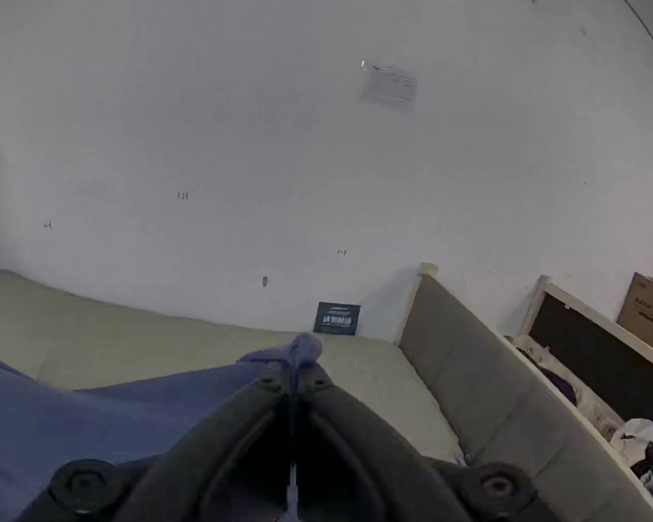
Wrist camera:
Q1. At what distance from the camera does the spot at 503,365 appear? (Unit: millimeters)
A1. 627 millimeters.

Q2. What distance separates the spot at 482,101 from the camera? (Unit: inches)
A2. Around 39.7 inches.

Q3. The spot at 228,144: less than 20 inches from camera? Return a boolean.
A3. False

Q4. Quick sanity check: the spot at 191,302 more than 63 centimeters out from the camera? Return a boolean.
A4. True

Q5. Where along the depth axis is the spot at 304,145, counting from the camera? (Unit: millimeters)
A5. The depth is 962 millimeters.

